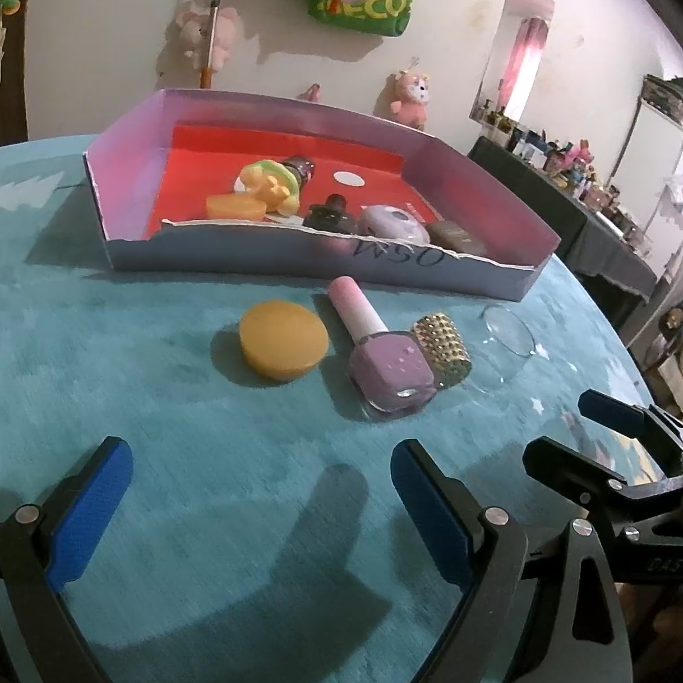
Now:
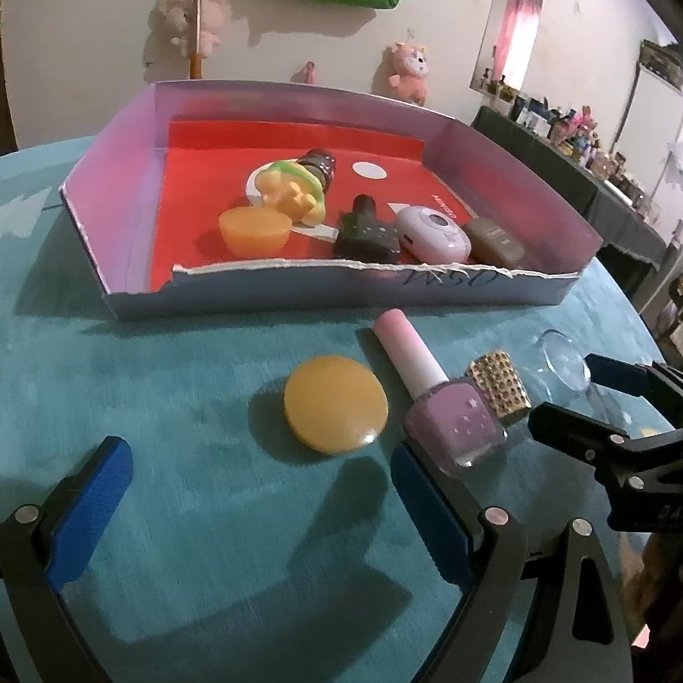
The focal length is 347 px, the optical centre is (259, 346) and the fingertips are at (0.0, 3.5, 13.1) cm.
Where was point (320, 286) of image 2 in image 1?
[280, 250]
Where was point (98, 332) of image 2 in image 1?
[94, 278]
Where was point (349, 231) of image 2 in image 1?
[314, 215]
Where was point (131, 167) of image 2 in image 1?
[137, 158]
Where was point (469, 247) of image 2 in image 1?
[427, 240]
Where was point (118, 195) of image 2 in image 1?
[123, 175]
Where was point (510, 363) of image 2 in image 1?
[449, 324]
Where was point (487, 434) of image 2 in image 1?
[422, 376]
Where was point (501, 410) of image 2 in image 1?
[438, 360]
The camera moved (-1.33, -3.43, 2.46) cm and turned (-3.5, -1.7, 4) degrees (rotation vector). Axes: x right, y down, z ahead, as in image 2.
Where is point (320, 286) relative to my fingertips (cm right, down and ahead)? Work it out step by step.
In image 1: (280, 250)
Lens distortion: small
Without the rotation = (280, 250) rotated by (3.5, 1.7, -4) degrees = (283, 225)
Shift in y = 225 − 286 = -61 px
Pixels from centre = 225 − 346 = -121 px
Depth = (focal length × move down − pixels from centre × move ahead) ÷ shift = (347 × (-3.43) − (-121) × 2.46) ÷ (-61) = (-1190.21 − (-297.66)) ÷ (-61) = -892.55 ÷ (-61) = 14.6 cm
Right of the camera = (x − centre x) × depth ÷ focal length = (320 − 259) × 14.6 ÷ 347 = 2.6 cm
Down from the camera = (y − centre y) × depth ÷ focal length = (286 − 346) × 14.6 ÷ 347 = -2.5 cm
Offset = (right, down, depth) − fingertips = (2.6, -2.5, 14.6) − (0.0, 3.5, 13.1) = (2.6, -6.0, 1.5) cm
Between the fingers? no
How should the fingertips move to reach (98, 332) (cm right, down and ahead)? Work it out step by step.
In image 1: (94, 278)
Lens distortion: large, but it mostly cancels out here
Without the rotation = (94, 278) rotated by (3.5, 1.7, -4) degrees = (99, 268)
Shift in y = 268 − 332 = -64 px
Pixels from centre = 268 − 346 = -78 px
Depth = (focal length × move down − pixels from centre × move ahead) ÷ shift = (347 × (-3.43) − (-78) × 2.46) ÷ (-64) = (-1190.21 − (-191.88)) ÷ (-64) = -998.33 ÷ (-64) = 15.6 cm
Right of the camera ≈ -7.8 cm
Down from the camera ≈ -0.7 cm
Offset = (right, down, depth) − fingertips = (-7.8, -0.7, 15.6) − (0.0, 3.5, 13.1) = (-7.8, -4.2, 2.5) cm
Between the fingers? no
